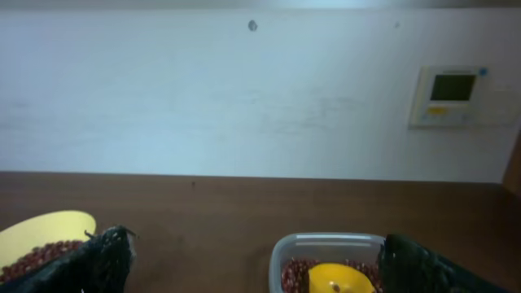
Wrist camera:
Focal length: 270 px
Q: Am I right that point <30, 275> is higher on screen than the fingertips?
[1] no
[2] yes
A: 1
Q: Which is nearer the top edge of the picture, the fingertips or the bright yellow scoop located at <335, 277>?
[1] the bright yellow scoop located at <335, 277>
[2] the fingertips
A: 2
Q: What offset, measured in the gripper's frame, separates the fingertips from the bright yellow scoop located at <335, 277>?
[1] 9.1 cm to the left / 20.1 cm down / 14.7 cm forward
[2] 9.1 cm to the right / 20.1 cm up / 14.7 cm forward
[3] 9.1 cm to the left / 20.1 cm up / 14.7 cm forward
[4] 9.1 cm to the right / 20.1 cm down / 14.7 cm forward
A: 4
